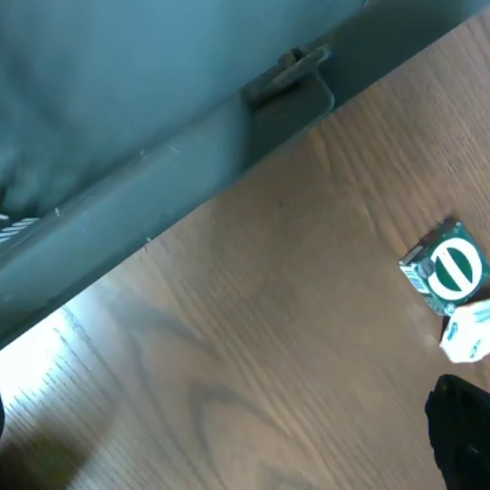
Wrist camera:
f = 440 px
Operator: Could a parallel gripper set to 3 cm close around the dark green Zam-Buk box? Write 1 for yes and 0 for no.
Robot: 0
